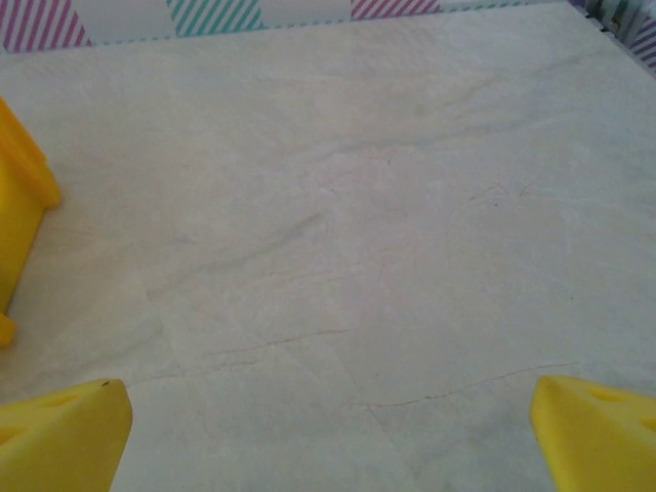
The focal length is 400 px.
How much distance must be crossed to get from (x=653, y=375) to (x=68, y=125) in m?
0.367

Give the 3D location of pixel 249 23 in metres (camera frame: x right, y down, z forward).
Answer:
(-0.072, -0.221, 0.393)

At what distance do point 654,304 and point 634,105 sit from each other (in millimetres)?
163

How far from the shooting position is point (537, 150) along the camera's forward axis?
0.239 m

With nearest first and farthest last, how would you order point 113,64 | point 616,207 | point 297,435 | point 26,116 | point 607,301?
1. point 297,435
2. point 607,301
3. point 616,207
4. point 26,116
5. point 113,64

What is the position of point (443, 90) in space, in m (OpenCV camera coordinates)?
(0.086, -0.112, 0.287)

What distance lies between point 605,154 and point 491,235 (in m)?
0.100

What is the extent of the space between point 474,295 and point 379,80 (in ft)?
0.632

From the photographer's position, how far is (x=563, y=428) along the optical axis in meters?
0.082

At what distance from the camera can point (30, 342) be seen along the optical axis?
0.585 ft

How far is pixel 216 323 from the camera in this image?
178 millimetres

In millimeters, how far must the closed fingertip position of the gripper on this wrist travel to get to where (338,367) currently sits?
70

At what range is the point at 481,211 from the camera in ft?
0.689

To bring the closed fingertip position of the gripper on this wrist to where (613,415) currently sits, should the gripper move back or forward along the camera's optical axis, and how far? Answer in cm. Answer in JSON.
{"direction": "back", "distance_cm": 2.3}

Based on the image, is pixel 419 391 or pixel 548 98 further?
pixel 548 98

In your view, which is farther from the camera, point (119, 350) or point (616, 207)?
point (616, 207)

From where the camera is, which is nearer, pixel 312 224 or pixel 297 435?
pixel 297 435

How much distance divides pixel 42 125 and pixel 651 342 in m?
0.384

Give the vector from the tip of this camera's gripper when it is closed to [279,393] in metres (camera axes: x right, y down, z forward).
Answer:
(-0.019, 0.022, 0.064)

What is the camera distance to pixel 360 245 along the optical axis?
0.201 metres

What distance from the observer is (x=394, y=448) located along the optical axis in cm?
14.1

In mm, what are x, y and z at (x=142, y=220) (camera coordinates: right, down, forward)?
(-100, -15, 223)

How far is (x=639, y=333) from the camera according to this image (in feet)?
0.532

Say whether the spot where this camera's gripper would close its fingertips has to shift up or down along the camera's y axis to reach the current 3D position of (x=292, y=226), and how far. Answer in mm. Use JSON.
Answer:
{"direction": "up", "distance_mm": 46}

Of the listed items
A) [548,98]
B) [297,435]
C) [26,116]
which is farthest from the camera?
[26,116]

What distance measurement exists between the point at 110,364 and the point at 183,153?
14.2 centimetres

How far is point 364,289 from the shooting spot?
0.184m
